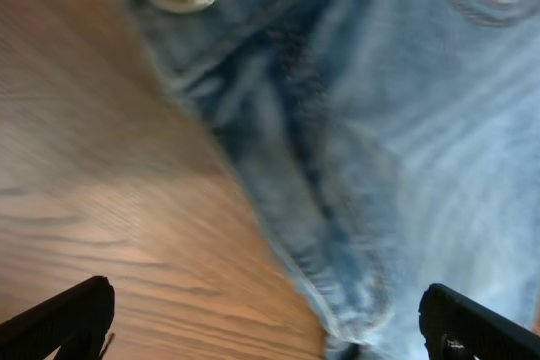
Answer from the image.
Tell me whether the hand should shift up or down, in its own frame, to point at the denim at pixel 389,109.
up
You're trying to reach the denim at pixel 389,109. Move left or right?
right
